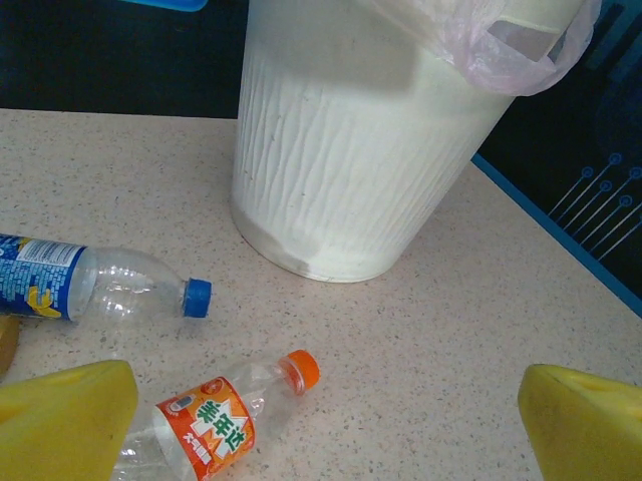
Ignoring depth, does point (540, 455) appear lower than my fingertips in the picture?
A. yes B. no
A
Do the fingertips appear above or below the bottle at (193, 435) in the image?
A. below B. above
B
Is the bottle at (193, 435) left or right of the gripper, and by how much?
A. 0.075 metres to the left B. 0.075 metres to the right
A
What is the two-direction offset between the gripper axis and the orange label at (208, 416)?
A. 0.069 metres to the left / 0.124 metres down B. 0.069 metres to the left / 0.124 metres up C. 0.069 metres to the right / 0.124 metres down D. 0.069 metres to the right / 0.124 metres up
A
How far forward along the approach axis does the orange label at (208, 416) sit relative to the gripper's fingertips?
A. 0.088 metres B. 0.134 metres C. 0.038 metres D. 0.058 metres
A
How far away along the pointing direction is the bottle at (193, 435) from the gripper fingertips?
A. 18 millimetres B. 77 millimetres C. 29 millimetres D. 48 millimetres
B
